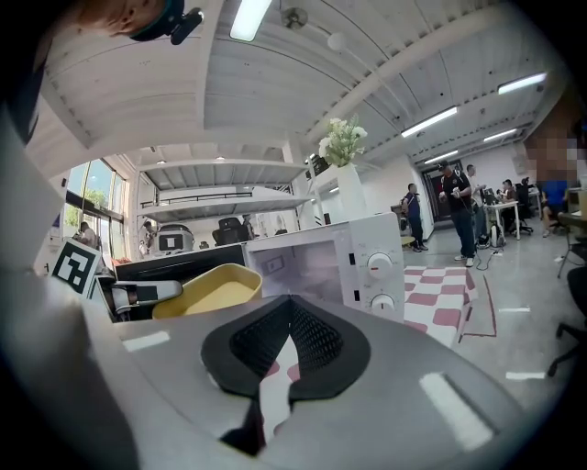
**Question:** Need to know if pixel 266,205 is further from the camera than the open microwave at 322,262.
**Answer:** Yes

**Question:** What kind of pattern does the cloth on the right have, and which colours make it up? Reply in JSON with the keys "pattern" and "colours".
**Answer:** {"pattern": "checked", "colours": ["pink", "white"]}

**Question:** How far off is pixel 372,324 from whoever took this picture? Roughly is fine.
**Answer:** 6 cm

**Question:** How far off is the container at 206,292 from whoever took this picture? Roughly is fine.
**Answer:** 21 cm

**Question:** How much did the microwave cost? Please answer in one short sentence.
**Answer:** I can't tell the microwave's price from a photo.

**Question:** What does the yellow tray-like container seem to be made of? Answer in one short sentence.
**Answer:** It seems to be made of plastic.

